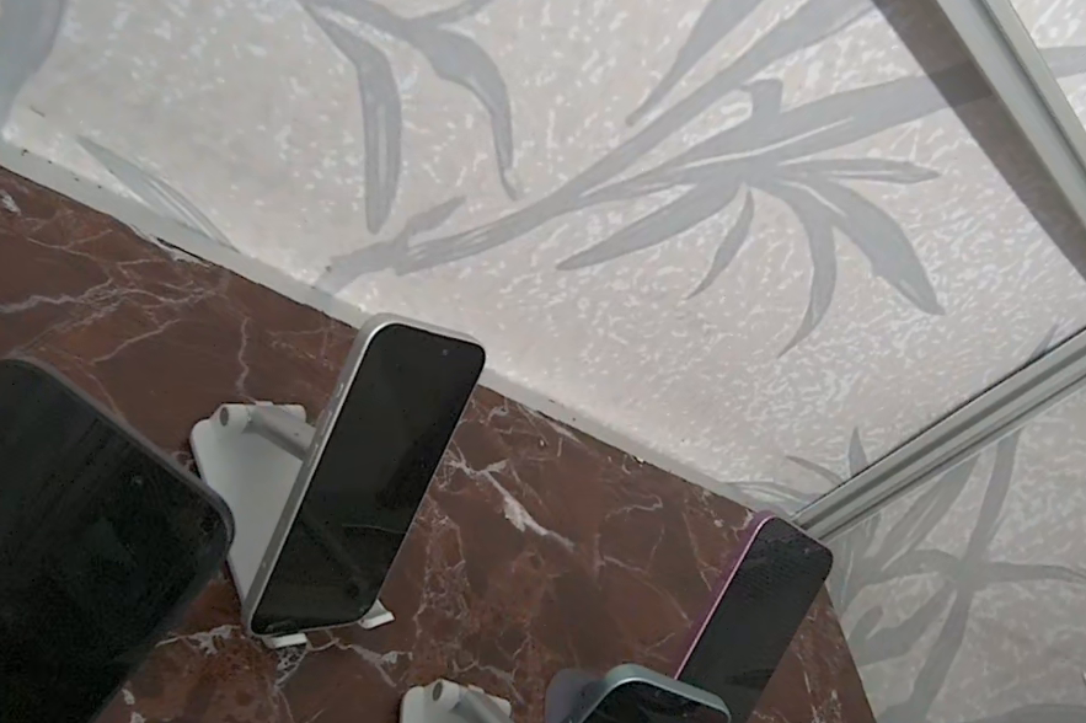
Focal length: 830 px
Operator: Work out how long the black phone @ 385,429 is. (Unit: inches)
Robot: 5.8 inches
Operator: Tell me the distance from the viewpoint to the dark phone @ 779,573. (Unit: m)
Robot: 0.454 metres
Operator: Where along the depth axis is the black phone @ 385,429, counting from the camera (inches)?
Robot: 14.0 inches
